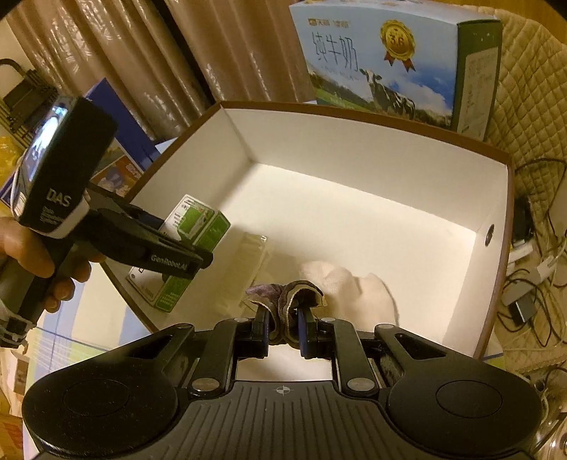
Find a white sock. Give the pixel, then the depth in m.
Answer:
(347, 287), 0.212 m

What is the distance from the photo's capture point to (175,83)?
115.2cm

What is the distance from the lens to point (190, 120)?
54.10 inches

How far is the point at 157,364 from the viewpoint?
2.38 inches

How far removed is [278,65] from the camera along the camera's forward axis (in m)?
1.114

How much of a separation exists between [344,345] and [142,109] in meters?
1.772

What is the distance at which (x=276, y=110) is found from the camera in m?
0.267

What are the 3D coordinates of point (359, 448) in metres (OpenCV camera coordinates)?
(0.014, 0.038, 0.037)

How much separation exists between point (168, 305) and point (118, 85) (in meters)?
1.617

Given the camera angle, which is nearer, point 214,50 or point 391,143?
point 391,143

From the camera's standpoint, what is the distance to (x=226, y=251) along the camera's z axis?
319mm

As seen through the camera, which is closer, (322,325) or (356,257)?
(322,325)

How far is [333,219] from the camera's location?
0.301 metres

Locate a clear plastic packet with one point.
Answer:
[247,262]

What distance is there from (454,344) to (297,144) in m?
0.264

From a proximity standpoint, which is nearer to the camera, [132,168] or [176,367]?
[176,367]

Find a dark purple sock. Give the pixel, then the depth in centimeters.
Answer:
(287, 297), 12.1 centimeters

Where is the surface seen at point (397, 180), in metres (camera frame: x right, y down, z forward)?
(0.119, -0.067, 0.256)

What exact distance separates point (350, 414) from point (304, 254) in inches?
9.65

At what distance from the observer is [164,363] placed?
0.201ft
